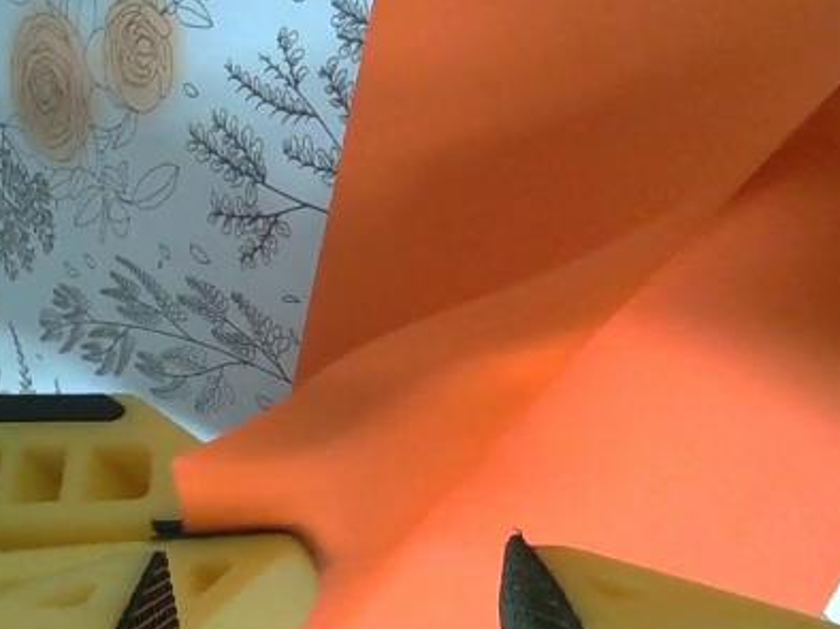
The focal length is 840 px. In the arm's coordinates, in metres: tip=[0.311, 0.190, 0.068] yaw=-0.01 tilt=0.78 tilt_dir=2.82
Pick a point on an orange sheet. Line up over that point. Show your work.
Orange sheet: pixel (608, 337)
Going straight down, the gripper lands at: (564, 438)
Gap right in the image ≈ 0.006 m
Gap up in the image ≈ 0.017 m
Image right, in the arm's axes = (cos(yaw), sin(yaw)) = (cos(-0.01), sin(-0.01)) = (1.000, -0.010)
Image up, in the arm's axes = (-sin(yaw), cos(yaw)) = (0.010, 1.000)
Move = gap right × image right + gap up × image up = 0.006 × (1.000, -0.010) + 0.017 × (0.010, 1.000) = (0.006, 0.017) m
New position = tip + move = (0.311, 0.190) + (0.006, 0.017) = (0.317, 0.207) m
Length of the move = √(0.006² + 0.017²) = 0.018 m
Lined up before the move (within 0.02 m)? 0.018 < 0.02, so yes
